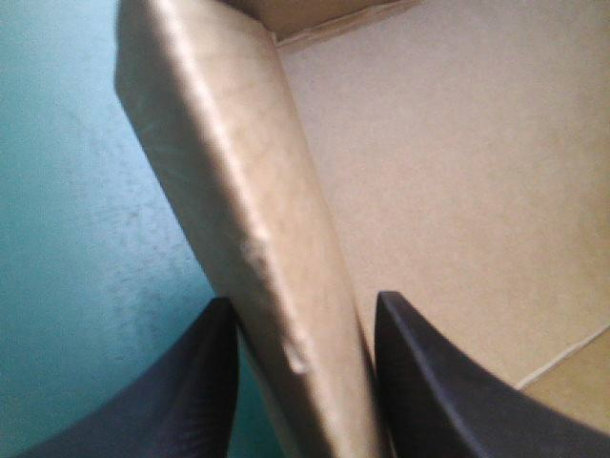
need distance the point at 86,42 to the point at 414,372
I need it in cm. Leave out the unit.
36.6
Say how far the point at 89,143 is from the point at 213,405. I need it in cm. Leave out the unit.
29.2
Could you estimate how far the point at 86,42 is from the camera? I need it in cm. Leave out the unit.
36.2
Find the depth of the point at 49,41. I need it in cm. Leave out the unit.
35.3
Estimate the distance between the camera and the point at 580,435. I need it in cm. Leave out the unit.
6.0
